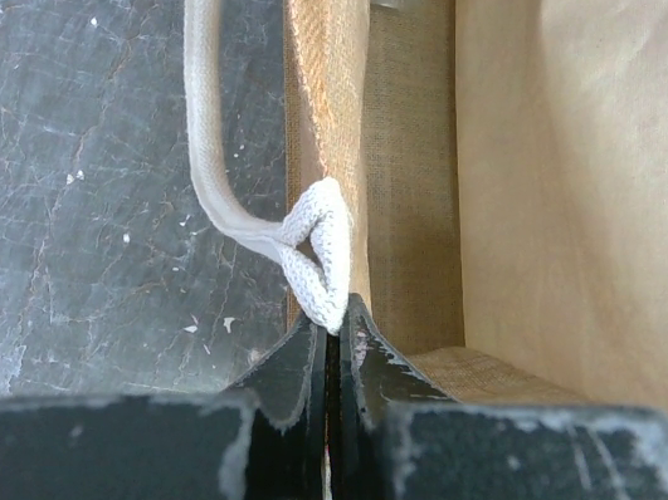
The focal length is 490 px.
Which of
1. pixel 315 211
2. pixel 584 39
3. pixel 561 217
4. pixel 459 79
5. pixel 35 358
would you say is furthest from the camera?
pixel 459 79

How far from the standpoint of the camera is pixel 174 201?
33.9 centimetres

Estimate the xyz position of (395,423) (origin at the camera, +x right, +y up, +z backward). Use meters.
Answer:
(0.004, -0.012, -0.034)

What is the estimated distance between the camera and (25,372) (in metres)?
0.319

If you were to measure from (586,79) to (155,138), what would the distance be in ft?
0.879

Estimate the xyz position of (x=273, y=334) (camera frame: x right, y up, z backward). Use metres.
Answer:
(-0.042, -0.060, -0.349)

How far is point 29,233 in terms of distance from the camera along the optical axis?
0.322 meters

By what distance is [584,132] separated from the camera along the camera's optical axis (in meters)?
0.235

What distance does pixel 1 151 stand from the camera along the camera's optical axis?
32.0cm

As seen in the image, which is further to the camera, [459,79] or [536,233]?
[459,79]

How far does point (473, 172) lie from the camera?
34.9 cm

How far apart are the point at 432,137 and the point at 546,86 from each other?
4.75 inches

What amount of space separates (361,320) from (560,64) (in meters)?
0.206

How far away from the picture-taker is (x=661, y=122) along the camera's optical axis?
0.660 ft

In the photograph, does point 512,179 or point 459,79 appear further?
point 459,79

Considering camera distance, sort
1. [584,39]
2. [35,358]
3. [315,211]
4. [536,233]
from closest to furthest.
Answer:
[315,211]
[584,39]
[536,233]
[35,358]

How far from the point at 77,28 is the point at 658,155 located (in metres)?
0.356

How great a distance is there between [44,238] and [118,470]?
34.1cm

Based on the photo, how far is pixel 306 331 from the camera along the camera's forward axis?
0.359 feet

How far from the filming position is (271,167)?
0.352 meters

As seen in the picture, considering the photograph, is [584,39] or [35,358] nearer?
[584,39]

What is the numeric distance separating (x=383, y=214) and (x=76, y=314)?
0.724 ft

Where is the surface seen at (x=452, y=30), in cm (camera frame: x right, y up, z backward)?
(9.4, 17.4, -38.0)
